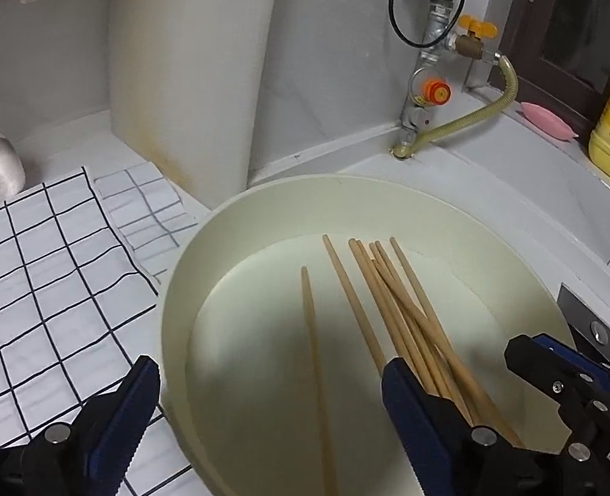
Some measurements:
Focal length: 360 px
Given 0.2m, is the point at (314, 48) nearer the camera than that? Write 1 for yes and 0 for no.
0
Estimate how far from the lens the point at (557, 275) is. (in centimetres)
I'd estimate 41.9cm.
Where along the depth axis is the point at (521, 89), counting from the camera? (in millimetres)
Depth: 497mm.
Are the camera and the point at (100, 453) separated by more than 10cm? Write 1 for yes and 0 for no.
0
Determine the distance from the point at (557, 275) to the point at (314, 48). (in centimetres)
42.4cm or so.
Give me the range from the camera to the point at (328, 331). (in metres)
Around 0.260m.
